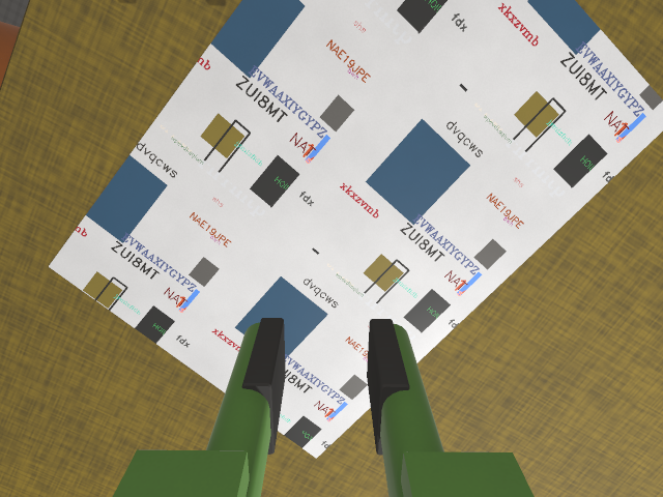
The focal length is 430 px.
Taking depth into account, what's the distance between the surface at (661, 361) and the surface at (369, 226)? 20.7 cm
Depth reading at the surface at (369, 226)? 25.0 cm
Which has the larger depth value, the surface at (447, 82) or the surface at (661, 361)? the surface at (661, 361)
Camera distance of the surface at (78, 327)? 26.9 cm
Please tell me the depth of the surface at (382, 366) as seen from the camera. 12.6 cm
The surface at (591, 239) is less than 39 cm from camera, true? yes
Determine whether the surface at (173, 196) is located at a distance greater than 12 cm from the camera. yes
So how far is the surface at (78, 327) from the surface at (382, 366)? 22.5 cm
